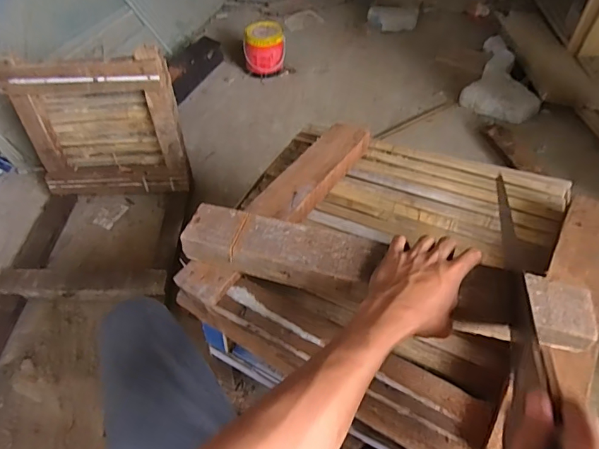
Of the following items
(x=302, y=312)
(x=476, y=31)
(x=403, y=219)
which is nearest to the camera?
(x=302, y=312)

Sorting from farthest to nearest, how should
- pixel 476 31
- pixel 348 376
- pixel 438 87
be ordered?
pixel 476 31 → pixel 438 87 → pixel 348 376

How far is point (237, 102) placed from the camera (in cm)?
156.1

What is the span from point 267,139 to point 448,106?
24.34 inches

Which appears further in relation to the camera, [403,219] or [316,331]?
[403,219]

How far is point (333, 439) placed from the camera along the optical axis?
319 mm

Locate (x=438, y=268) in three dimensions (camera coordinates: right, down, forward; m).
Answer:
(0.131, 0.044, 0.453)

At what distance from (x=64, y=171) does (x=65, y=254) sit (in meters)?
0.25

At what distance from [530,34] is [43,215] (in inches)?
70.18

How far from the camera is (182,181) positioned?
1165mm

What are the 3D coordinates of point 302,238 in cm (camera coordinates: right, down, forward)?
(0.0, 1.6, 50.8)

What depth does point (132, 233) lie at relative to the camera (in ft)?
3.77

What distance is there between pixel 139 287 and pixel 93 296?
0.11 m

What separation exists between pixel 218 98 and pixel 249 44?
23.3 cm

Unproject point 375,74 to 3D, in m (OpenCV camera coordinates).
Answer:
(0.267, -0.554, 1.676)

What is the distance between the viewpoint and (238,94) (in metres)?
1.60

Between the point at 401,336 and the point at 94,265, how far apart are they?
923mm

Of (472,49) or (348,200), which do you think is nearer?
(348,200)

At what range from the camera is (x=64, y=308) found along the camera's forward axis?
944mm

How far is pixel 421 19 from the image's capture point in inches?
77.83

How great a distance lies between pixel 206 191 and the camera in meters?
1.24

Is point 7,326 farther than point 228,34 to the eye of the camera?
No

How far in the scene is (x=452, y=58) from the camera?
1712 mm
